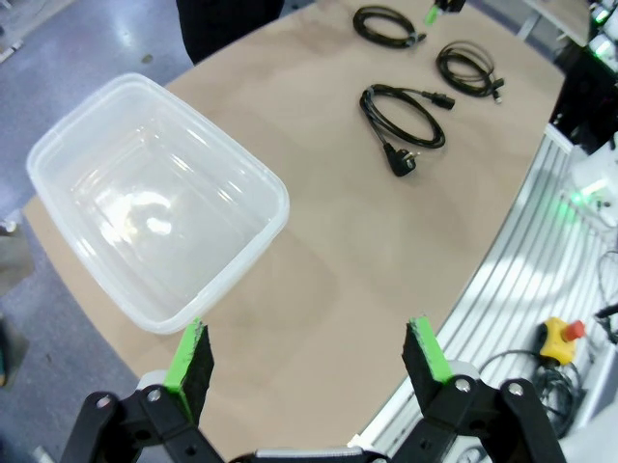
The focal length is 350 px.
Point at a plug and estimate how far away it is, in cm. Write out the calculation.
Position in the image: (402, 163)
Edges: (388, 162), (412, 153)
Apparent span = √((412 - 388)² + (162 - 153)²) = 26 px
Real span ≈ 3.9 cm
Distance = focal length × real span / apparent span = 350 × 3.9 / 26 = 52.5 cm
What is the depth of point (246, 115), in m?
0.544
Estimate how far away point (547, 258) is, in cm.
67.1
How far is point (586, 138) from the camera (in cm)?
172.3
